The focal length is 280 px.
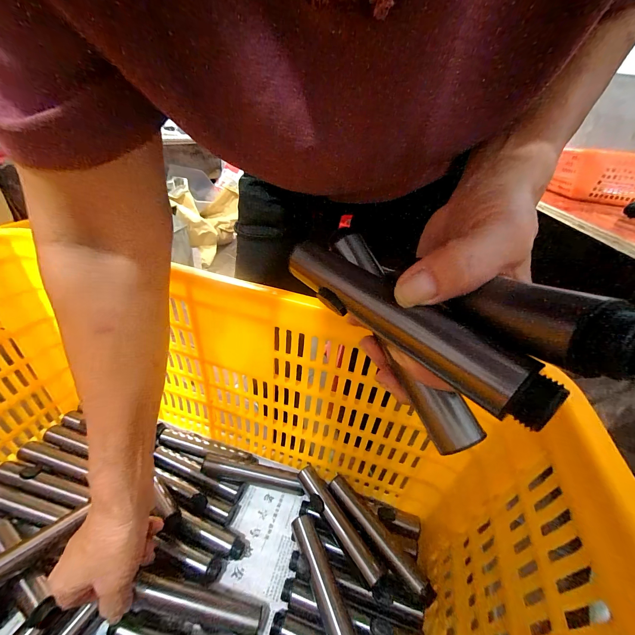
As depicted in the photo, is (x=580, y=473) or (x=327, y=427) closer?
(x=580, y=473)

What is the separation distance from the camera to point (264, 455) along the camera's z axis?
0.426m

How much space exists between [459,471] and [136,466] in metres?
0.320

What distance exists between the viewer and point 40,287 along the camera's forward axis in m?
0.375

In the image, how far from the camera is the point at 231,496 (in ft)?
1.239

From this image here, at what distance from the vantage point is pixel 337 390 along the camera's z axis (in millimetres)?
317

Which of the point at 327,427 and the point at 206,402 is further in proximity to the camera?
the point at 206,402

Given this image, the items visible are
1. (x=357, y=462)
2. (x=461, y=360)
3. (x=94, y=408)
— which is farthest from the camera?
(x=357, y=462)

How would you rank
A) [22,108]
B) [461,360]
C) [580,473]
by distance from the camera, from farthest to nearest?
1. [580,473]
2. [22,108]
3. [461,360]

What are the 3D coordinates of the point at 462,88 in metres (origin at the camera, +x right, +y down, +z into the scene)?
(0.093, -0.146, 0.181)

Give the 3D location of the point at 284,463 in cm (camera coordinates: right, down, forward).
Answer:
(-4.9, 21.8, 42.4)

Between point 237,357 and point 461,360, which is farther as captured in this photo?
point 237,357

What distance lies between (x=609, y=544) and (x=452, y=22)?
0.294 m

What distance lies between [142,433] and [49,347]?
0.914ft

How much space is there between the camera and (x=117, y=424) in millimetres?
235

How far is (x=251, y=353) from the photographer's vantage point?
32.7 centimetres

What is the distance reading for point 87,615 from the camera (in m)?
0.284

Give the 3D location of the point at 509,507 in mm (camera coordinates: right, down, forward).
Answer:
(151, 149, 223)

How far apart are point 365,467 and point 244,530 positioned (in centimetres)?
17.6

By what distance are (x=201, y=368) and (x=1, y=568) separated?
0.807ft

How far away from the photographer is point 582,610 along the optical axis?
0.472ft

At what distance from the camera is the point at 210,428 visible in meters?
0.437

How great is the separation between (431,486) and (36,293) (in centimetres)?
56.0
